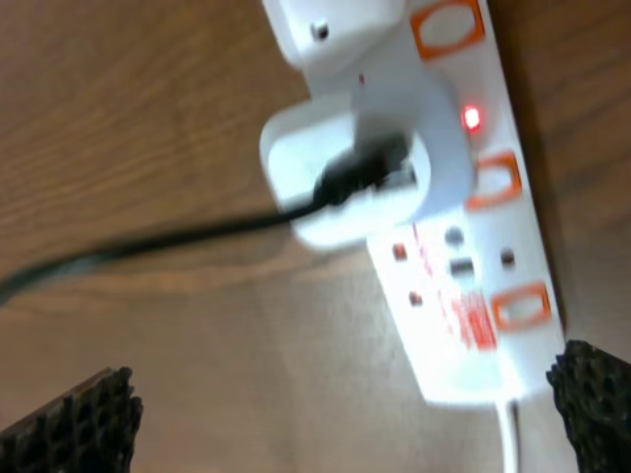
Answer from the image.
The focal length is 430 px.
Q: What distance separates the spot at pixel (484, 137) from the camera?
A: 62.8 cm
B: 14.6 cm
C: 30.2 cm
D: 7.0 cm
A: B: 14.6 cm
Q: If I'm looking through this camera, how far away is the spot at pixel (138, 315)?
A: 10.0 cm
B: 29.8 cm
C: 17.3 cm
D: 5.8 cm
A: B: 29.8 cm
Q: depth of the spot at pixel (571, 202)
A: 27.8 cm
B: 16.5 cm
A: B: 16.5 cm
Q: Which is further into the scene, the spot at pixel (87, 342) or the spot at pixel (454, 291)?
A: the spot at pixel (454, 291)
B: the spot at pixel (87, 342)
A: B: the spot at pixel (87, 342)
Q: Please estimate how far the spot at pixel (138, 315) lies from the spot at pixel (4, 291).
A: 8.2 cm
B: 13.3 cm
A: B: 13.3 cm
